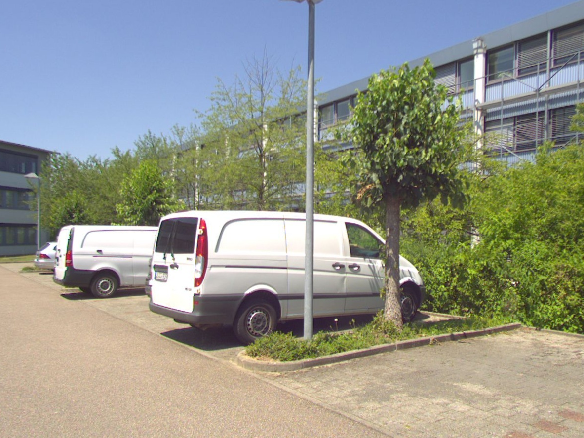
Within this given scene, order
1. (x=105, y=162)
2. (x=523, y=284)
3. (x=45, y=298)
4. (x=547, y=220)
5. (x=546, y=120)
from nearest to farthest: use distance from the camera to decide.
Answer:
(x=523, y=284) → (x=547, y=220) → (x=45, y=298) → (x=546, y=120) → (x=105, y=162)

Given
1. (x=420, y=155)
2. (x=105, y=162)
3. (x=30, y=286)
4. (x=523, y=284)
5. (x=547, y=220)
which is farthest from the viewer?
(x=105, y=162)

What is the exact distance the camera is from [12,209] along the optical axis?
44944mm

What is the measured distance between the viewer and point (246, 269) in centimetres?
672

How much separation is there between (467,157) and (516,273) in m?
3.16

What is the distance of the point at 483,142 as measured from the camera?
50.5ft

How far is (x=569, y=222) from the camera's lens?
8.59 m

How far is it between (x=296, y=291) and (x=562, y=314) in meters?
4.33

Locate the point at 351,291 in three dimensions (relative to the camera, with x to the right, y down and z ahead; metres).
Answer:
(0.96, 1.13, 7.88)

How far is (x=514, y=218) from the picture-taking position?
10116 millimetres

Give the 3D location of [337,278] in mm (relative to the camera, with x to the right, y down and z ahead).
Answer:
(727, 904, 7698)

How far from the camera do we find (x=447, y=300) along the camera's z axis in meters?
9.42

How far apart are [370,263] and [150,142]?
29.9 metres

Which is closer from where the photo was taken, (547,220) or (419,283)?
(419,283)

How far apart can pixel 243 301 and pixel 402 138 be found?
3.01 meters

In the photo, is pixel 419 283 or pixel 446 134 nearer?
pixel 446 134

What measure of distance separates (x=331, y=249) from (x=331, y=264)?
0.24 meters

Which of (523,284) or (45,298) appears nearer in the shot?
(523,284)

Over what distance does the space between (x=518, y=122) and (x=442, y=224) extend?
8810 mm

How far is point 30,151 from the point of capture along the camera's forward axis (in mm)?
46775

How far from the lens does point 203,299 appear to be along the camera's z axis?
20.9 feet

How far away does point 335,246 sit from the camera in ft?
25.6

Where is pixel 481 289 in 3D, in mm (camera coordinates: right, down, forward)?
(3552, 1287, 9172)
